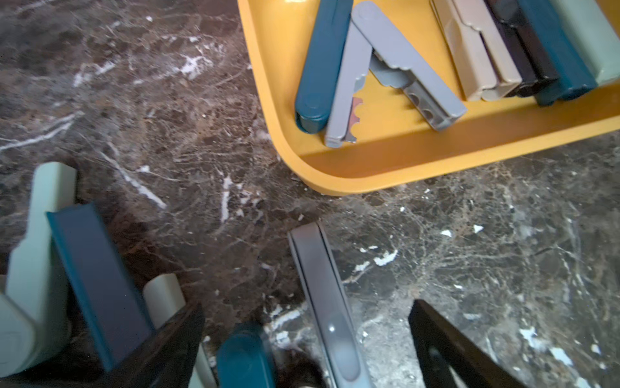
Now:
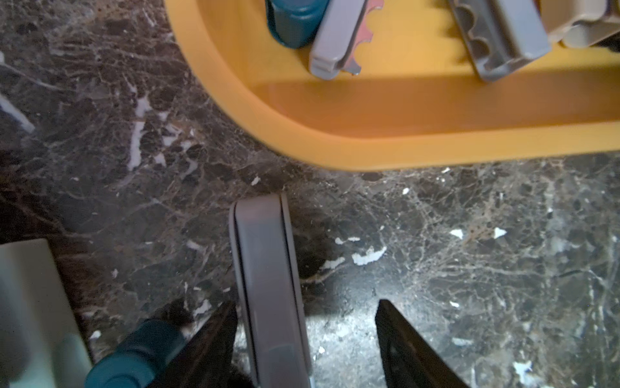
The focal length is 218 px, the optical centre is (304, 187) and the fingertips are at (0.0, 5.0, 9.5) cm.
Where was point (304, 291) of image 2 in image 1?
[345, 289]
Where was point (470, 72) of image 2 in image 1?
[427, 127]
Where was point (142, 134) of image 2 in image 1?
[228, 199]
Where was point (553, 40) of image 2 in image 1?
[475, 99]
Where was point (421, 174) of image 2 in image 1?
[410, 196]
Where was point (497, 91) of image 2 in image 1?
[448, 134]
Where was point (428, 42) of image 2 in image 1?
[396, 114]
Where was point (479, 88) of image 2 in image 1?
[434, 135]
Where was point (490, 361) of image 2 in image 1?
[499, 330]
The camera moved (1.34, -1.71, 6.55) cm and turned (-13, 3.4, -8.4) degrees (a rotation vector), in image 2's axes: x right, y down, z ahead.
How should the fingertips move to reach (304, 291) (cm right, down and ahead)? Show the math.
In image 1: (345, 289)
Lens distortion: small
Corrected for the turn = (345, 289) rotated by (13, -3.4, 8.4) degrees = (319, 237)
Disparity in y = 237 - 291 = -54 px
Pixels from centre = 237 - 187 = 50 px
Depth = (focal length · move down - pixels from centre · move ahead) / disparity = (218 · (-1.71) - 50 · 6.55) / (-54) = (-372.78 - 327.5) / (-54) = -700.28 / (-54) = 13.0 cm
Right of the camera ≈ 0.0 cm
Down from the camera ≈ 5.8 cm
Offset = (right, down, depth) - fingertips = (0.0, 5.8, 13.0) - (0.0, 5.0, 9.5) = (0.0, 0.8, 3.5) cm
Between the fingers? no
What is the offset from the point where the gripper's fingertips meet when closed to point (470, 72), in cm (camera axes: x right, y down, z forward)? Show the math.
In image 1: (427, 127)
Lens distortion: small
Corrected for the turn = (427, 127) rotated by (13, -3.4, 8.4) degrees = (431, 92)
Disparity in x = 431 - 470 = -39 px
Pixels from centre = 431 - 304 = 127 px
Depth = (focal length · move right - pixels from centre · move ahead) / disparity = (218 · 1.34 - 127 · 6.55) / (-39) = (292.12 - 831.85) / (-39) = -539.73 / (-39) = 13.8 cm
Right of the camera ≈ 10.6 cm
Down from the camera ≈ -6.9 cm
Offset = (right, down, depth) - fingertips = (10.6, -6.9, 13.8) - (0.0, 5.0, 9.5) = (10.6, -11.9, 4.3) cm
Between the fingers? no
